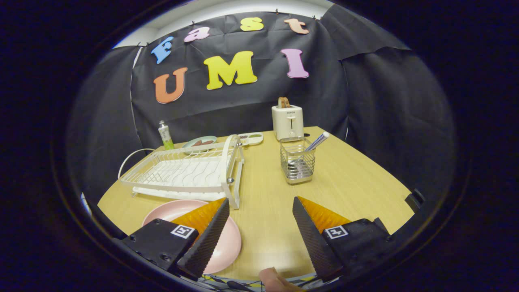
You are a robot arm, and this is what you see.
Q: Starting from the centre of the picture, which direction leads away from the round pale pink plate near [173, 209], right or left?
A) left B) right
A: B) right
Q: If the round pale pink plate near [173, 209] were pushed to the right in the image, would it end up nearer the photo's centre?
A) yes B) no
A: A) yes
